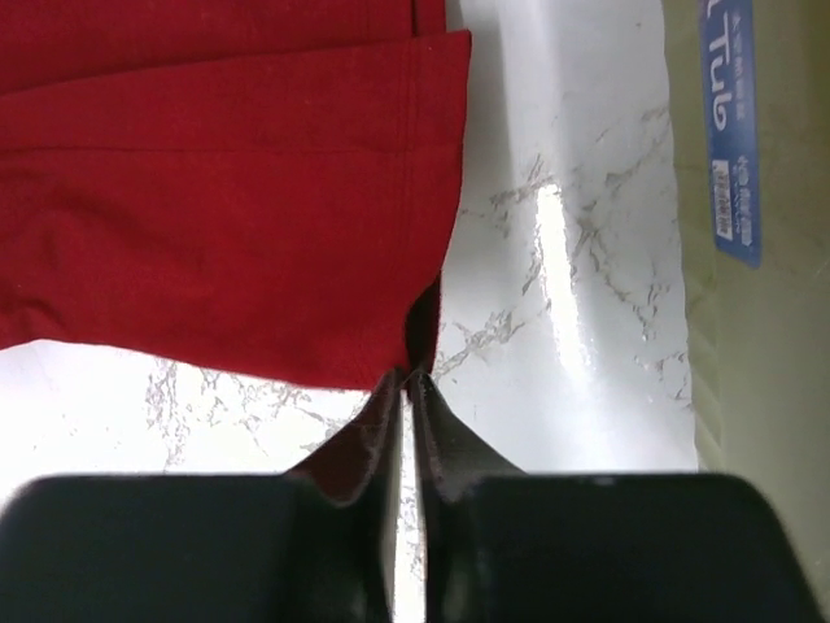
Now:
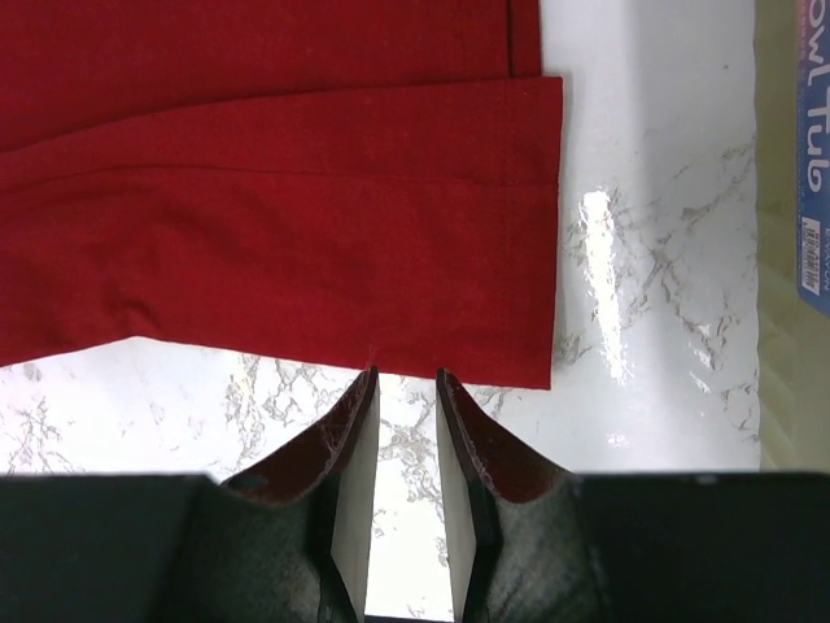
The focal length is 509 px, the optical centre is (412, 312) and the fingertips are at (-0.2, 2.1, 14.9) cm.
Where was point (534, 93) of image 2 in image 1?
[438, 50]
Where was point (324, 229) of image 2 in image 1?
[230, 211]
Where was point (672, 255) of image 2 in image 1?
[598, 222]
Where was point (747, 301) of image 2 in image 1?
[674, 267]
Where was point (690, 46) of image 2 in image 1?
[602, 1]
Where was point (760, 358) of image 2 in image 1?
[689, 324]
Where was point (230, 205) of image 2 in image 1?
[129, 190]
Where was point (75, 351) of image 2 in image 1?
out of view
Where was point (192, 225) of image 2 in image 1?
[90, 213]
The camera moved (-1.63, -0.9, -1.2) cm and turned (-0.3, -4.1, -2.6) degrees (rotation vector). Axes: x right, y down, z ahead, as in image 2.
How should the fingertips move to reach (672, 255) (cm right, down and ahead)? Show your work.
Same point in image 1: (598, 222)
Lens distortion: small
Corrected for the turn = (598, 222) rotated by (0.3, 4.1, 2.6) degrees = (645, 226)
Shift in y = 226 - 255 = -29 px
Pixels from centre = 226 - 312 = -86 px
Depth = (focal length * move down - pixels from centre * move ahead) / shift = (509 * (-0.9) - (-86) * (-1.2)) / (-29) = (-458.1 - 103.2) / (-29) = -561.3 / (-29) = 19.4 cm
Right of the camera = (x - centre x) * depth / focal length = (672 - 412) * 19.4 / 509 = 9.9 cm
Down from the camera = (y - centre y) * depth / focal length = (255 - 312) * 19.4 / 509 = -2.2 cm
From the fingertips = (right, down, depth) - fingertips = (9.9, -2.2, 19.4) - (-0.2, 2.1, 14.9) = (10.1, -4.3, 4.5) cm
Would closing now pinch that exact spot? no
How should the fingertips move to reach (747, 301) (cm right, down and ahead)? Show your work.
Same point in image 1: (674, 267)
Lens distortion: small
Corrected for the turn = (674, 267) rotated by (0.3, 4.1, 2.6) degrees = (724, 276)
Shift in y = 276 - 301 = -25 px
Pixels from centre = 276 - 312 = -36 px
Depth = (focal length * move down - pixels from centre * move ahead) / shift = (509 * (-0.9) - (-36) * (-1.2)) / (-25) = (-458.1 - 43.2) / (-25) = -501.3 / (-25) = 20.1 cm
Right of the camera = (x - centre x) * depth / focal length = (747 - 412) * 20.1 / 509 = 13.2 cm
Down from the camera = (y - centre y) * depth / focal length = (301 - 312) * 20.1 / 509 = -0.4 cm
From the fingertips = (right, down, depth) - fingertips = (13.2, -0.4, 20.1) - (-0.2, 2.1, 14.9) = (13.4, -2.5, 5.2) cm
Would closing now pinch that exact spot? no
